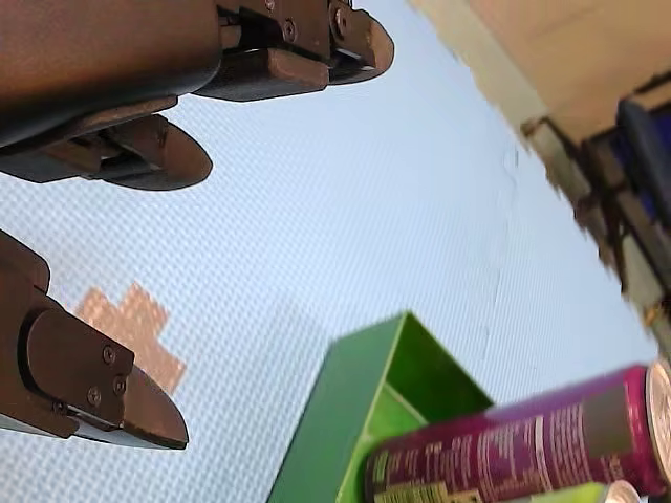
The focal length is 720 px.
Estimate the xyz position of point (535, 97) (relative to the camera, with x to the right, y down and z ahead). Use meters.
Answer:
(0.852, -0.652, 2.217)

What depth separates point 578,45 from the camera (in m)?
2.04

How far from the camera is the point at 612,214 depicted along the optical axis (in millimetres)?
1952

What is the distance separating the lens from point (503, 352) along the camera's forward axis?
1.445 feet

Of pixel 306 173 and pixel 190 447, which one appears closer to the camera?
pixel 190 447

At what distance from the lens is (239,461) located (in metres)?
0.27

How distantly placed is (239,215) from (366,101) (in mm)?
157

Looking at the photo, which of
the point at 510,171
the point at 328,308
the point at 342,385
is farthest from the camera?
the point at 510,171

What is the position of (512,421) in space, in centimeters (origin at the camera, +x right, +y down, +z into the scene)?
(8.8, 5.3, 26.2)

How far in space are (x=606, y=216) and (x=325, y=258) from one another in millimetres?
1897

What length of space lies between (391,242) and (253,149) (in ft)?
0.33

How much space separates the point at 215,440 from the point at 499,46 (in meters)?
2.22

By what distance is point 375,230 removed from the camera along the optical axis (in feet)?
1.26

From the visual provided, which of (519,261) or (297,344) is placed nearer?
(297,344)

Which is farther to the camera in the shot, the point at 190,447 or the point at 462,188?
the point at 462,188

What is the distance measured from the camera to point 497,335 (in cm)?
44.1

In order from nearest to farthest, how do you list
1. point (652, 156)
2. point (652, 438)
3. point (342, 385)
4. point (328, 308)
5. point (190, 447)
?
point (652, 438), point (190, 447), point (342, 385), point (328, 308), point (652, 156)

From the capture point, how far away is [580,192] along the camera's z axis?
2.15 meters

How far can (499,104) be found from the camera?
194.8 cm

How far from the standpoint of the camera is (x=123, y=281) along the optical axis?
26.1 centimetres

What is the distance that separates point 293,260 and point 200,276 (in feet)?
0.19

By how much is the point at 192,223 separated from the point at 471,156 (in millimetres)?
282

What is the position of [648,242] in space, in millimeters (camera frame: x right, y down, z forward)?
(1439, -178, 2461)
